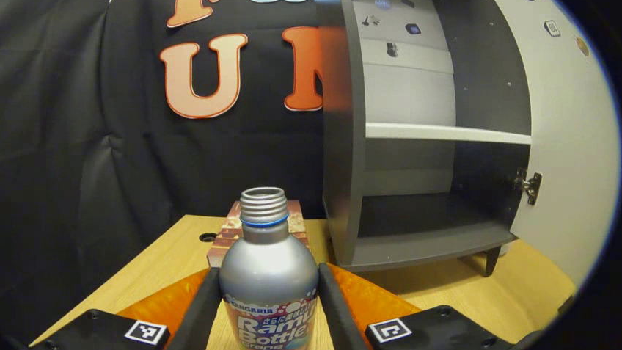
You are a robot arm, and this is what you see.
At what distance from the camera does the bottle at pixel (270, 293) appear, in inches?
4 inches
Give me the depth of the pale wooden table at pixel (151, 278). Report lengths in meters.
0.36 meters
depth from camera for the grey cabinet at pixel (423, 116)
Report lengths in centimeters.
53 centimeters
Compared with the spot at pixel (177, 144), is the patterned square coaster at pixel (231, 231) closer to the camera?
Yes
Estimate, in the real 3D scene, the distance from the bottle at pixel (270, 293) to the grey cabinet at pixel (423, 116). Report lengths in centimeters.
57 centimeters
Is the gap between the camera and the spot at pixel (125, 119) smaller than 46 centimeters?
No
